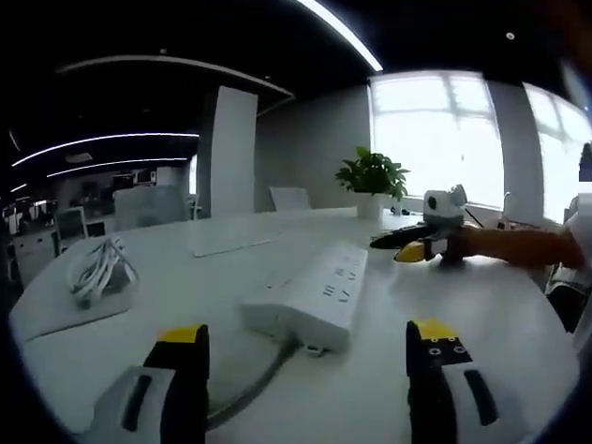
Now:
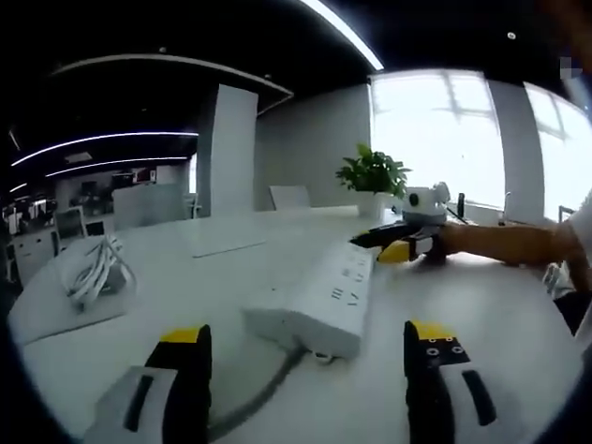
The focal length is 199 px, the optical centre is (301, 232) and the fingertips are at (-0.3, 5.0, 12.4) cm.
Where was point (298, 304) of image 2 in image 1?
[292, 301]
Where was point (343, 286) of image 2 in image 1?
[335, 283]
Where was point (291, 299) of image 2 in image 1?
[286, 296]
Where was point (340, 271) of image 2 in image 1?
[333, 270]
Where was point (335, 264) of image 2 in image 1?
[330, 264]
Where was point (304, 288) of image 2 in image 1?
[299, 286]
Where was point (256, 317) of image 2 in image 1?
[251, 312]
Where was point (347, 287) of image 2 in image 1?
[339, 284]
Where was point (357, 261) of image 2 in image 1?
[351, 261]
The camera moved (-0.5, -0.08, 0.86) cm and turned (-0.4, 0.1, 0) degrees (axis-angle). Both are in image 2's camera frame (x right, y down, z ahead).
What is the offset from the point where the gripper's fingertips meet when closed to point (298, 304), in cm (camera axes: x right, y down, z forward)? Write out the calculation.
Match in image 1: (292, 301)
Lens distortion: small
With the camera's turn undone = (292, 301) rotated by (0.4, -0.1, 0) degrees = (292, 299)
Parallax in x = 292 - 298 = -6 px, too small to triangulate
Estimated depth: about 12.7 cm
Right of the camera: about -0.2 cm
Down from the camera: about 4.8 cm
From the fingertips = (right, down, depth) - fingertips = (-0.2, 4.8, 12.7) - (-0.3, 5.0, 12.4) = (0.1, -0.2, 0.3) cm
Would the fingertips close on that exact spot? yes
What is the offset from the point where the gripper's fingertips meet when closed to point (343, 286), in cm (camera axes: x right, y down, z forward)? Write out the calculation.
Match in image 1: (335, 283)
Lens distortion: small
With the camera's turn undone = (335, 283) rotated by (0.4, -0.1, 0) degrees = (335, 282)
Parallax in x = 335 - 343 = -8 px, too small to triangulate
Estimated depth: about 16.4 cm
Right of the camera: about 3.6 cm
Down from the camera: about 4.6 cm
From the fingertips = (right, down, depth) - fingertips = (3.6, 4.6, 16.4) - (-0.3, 5.0, 12.4) = (3.9, -0.4, 4.0) cm
Would the fingertips close on that exact spot? no
